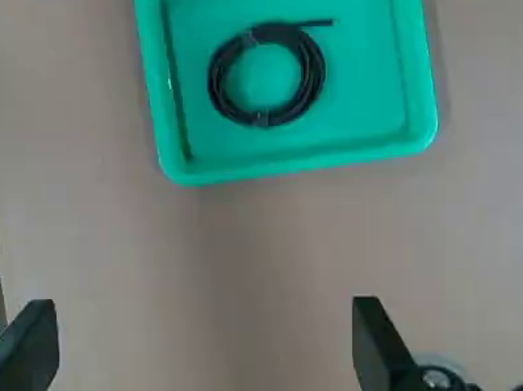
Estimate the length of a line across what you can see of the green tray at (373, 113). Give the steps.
Real size ≈ 33.7 cm
Edge pixels: (145, 78), (424, 38)
Size in the image = √((424 − 145)² + (78 − 38)²) = 282 px
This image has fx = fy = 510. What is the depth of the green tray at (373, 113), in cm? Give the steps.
Distance = focal length × real size / size in the image = 510 × 33.7 / 282 = 60.9 cm
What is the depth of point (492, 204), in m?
0.615
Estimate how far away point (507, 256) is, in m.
0.616
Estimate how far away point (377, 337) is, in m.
0.114
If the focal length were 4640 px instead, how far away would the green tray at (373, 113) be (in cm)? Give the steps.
Distance = focal length × real size / size in the image = 4640 × 33.7 / 282 = 554.5 cm
